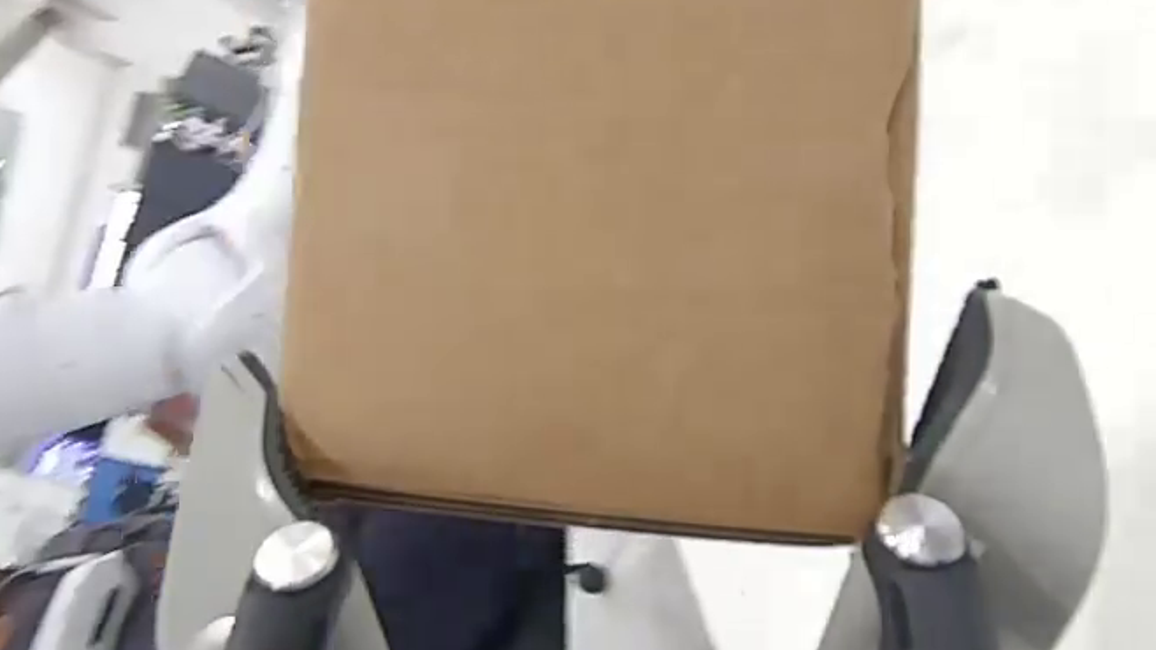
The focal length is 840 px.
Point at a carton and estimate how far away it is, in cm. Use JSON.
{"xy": [601, 180], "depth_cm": 10.1}
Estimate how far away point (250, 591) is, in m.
0.086
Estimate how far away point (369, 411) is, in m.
0.106
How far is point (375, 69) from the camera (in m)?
0.106
